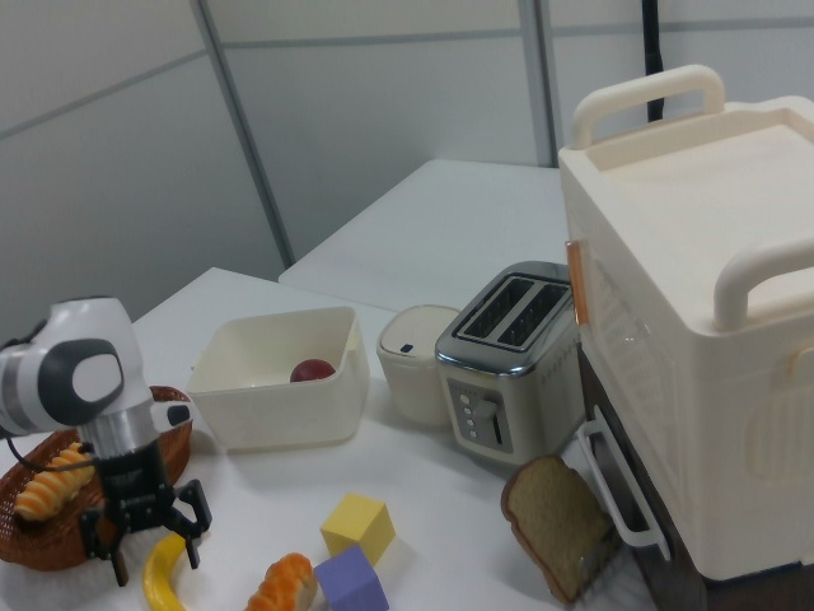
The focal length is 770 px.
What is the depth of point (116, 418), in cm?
87.3
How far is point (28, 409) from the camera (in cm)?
77.5
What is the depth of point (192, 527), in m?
0.939
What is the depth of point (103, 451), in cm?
87.7
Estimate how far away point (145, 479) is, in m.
0.899
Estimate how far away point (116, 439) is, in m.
0.876
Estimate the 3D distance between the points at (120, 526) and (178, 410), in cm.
15.0
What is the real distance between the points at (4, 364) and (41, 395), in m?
0.061
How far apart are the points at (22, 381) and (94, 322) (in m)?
0.106
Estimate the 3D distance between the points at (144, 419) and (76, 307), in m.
0.149
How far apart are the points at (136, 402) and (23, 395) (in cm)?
13.9
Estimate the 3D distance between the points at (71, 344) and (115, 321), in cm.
7.3
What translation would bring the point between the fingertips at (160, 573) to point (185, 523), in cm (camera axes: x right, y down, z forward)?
2.9, -6.0, 0.2
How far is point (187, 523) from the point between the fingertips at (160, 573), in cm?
6.8
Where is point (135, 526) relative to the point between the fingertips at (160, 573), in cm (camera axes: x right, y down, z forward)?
-2.3, -6.5, -2.4
